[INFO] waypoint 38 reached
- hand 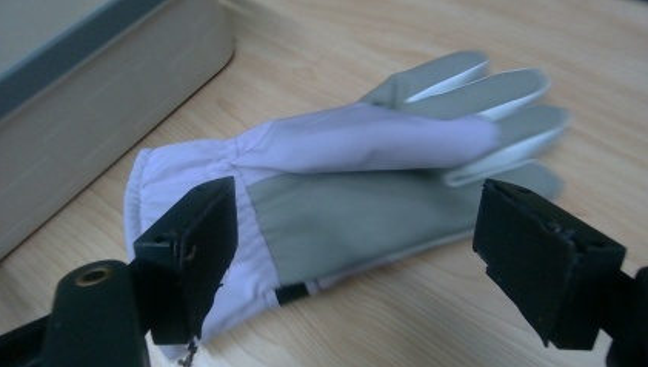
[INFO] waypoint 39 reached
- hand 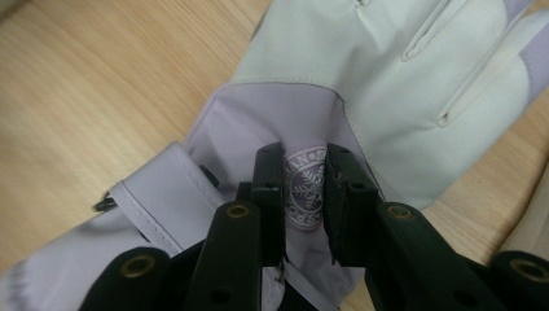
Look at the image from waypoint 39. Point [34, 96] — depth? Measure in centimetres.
Approximately 17.8 centimeters
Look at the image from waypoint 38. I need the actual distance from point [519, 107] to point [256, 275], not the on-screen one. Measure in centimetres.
Approximately 17.5 centimeters
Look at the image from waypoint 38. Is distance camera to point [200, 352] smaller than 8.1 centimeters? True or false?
False
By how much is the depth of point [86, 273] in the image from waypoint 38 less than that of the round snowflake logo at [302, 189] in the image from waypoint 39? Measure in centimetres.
4.1 centimeters
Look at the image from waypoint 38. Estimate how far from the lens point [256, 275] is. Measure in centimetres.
Approximately 15.8 centimeters
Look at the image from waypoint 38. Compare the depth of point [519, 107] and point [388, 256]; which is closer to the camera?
Point [388, 256]
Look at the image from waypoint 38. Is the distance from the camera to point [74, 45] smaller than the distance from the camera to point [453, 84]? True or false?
True
